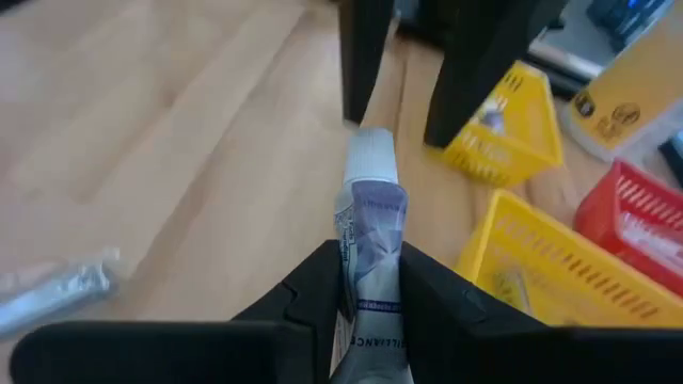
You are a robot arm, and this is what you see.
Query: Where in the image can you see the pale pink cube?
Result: Not in frame
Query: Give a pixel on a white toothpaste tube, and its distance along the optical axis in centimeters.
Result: x=365, y=228, 9.4 centimetres
